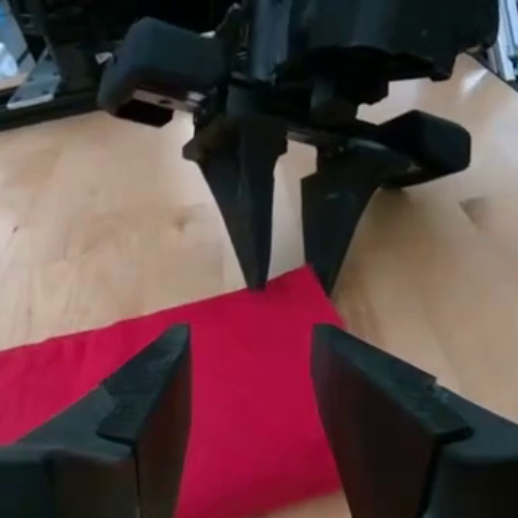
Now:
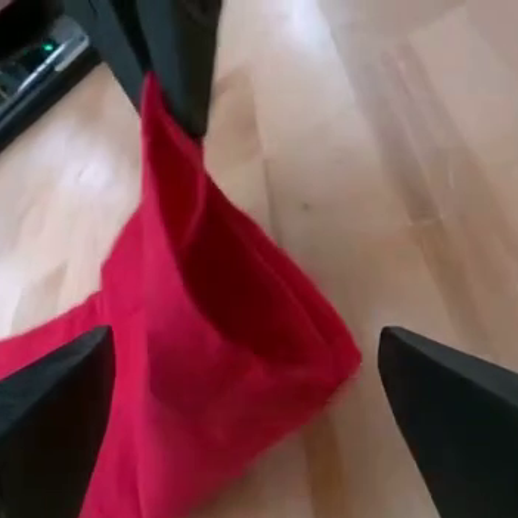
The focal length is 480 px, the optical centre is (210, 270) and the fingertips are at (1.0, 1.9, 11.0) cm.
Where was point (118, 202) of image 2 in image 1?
[67, 281]
